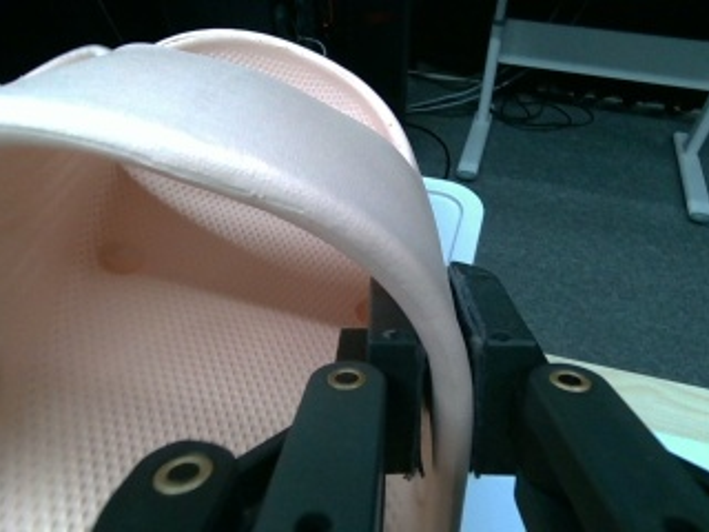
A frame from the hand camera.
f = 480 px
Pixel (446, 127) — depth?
1.9 metres
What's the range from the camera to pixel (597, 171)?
1.6 metres
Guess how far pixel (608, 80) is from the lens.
1.9 metres
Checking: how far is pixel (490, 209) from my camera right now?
1.5 metres
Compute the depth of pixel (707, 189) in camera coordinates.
1.5 metres
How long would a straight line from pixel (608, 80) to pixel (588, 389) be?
2.2 metres
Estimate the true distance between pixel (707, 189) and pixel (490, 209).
0.8 metres
